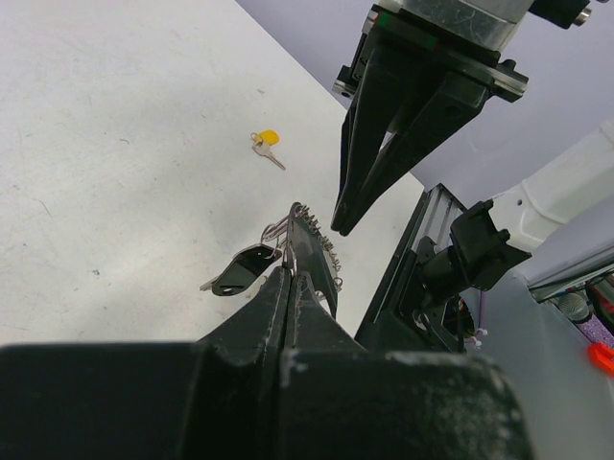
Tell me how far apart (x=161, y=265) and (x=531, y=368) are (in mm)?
586

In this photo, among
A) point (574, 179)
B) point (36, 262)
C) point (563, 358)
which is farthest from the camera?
point (563, 358)

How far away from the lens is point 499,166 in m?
0.716

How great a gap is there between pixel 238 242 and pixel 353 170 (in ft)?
0.688

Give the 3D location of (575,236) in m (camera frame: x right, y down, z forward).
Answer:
(0.502, 0.003, 0.694)

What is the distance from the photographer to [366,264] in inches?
19.79

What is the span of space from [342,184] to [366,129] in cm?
5.3

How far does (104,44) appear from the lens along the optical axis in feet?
1.464

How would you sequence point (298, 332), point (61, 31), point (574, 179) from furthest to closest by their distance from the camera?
1. point (61, 31)
2. point (574, 179)
3. point (298, 332)

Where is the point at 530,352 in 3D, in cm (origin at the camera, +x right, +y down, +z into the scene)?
(37.6, 19.7, 62.4)

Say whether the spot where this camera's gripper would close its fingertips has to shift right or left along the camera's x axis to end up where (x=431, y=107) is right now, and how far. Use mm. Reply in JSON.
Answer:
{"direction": "right", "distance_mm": 64}

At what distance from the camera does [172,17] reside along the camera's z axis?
0.562 meters

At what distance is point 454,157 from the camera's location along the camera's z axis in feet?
2.438

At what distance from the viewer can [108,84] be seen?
0.416m

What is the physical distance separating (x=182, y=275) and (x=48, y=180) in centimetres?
13.8

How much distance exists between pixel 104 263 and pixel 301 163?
12.37 inches

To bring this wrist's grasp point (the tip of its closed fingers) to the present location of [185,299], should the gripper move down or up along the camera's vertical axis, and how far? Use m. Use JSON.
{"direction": "down", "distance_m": 0.040}

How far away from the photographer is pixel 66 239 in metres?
0.299

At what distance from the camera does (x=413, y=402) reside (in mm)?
31

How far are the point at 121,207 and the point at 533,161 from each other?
0.688 metres

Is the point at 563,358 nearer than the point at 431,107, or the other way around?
the point at 431,107

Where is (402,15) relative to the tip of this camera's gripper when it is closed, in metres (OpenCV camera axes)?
(0.048, -0.113, 0.015)

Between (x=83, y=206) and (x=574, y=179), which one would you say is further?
(x=574, y=179)

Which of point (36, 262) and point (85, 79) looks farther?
point (85, 79)

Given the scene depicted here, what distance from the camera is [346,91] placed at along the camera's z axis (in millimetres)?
248

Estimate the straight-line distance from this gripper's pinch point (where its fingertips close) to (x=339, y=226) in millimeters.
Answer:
103

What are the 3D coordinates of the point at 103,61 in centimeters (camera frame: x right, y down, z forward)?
(-23.2, -19.9, 42.9)
